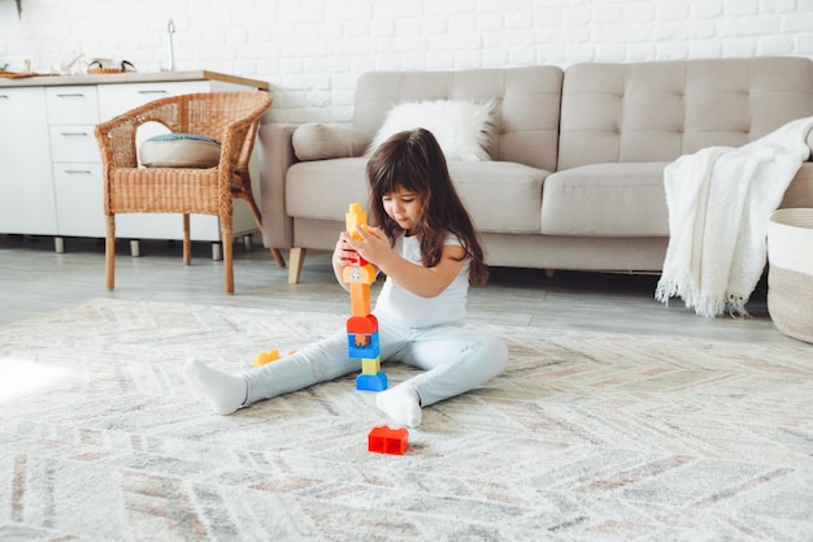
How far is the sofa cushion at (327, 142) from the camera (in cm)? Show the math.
Edge pixels: (291, 143), (371, 137)
Real size: about 28.5 cm
Size in pixels = sqrt((371 - 291)^2 + (143 - 137)^2) = 80 px
Focal length: about 720 px
Depth = focal length * real size / size in pixels = 720 * 28.5 / 80 = 256.5 cm
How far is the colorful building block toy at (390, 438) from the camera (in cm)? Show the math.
Edge pixels: (367, 440), (409, 440)
Real size: about 6.6 cm
Size in pixels = 409 - 367 = 42 px
Depth = focal length * real size / size in pixels = 720 * 6.6 / 42 = 113.1 cm
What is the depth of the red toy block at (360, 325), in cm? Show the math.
Edge pixels: (346, 326), (378, 323)
Real size: about 6.2 cm
Size in pixels = sqrt((378 - 346)^2 + (326 - 323)^2) = 32 px
Depth = focal length * real size / size in pixels = 720 * 6.2 / 32 = 139.5 cm
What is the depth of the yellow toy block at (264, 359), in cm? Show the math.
Edge pixels: (252, 363), (279, 352)
Real size: about 6.5 cm
Size in pixels = sqrt((279 - 252)^2 + (363 - 352)^2) = 29 px
Depth = focal length * real size / size in pixels = 720 * 6.5 / 29 = 161.4 cm
